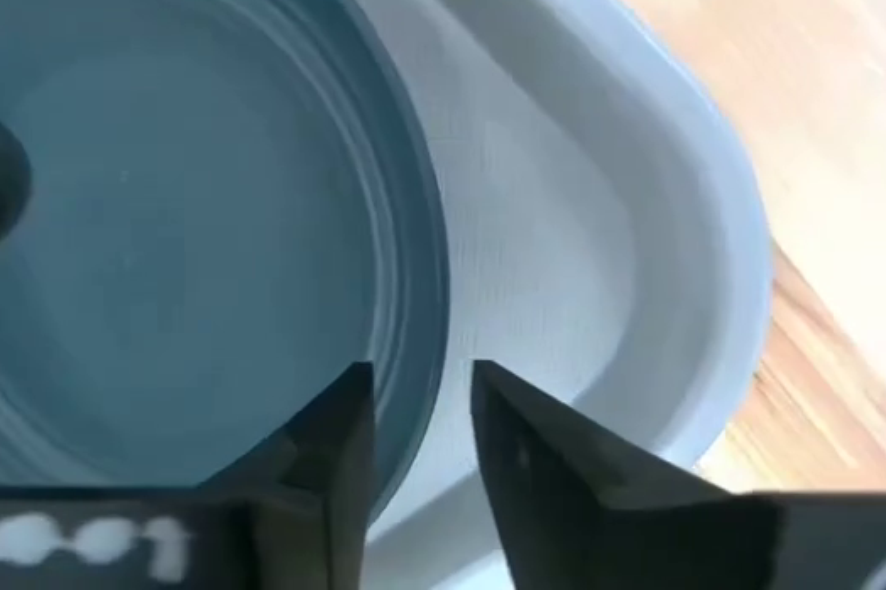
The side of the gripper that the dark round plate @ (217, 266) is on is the left.
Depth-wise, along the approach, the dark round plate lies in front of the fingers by 5cm.
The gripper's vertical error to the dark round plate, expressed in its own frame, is 1cm up.
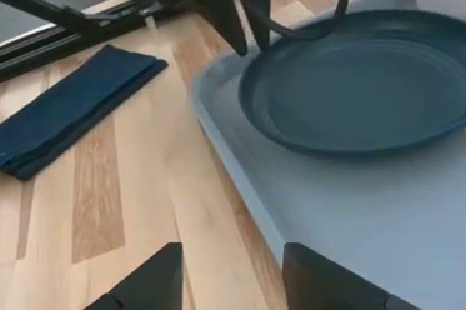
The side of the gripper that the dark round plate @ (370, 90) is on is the right.
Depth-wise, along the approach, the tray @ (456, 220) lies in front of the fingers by 14cm.
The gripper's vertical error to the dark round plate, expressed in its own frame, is 1cm up.
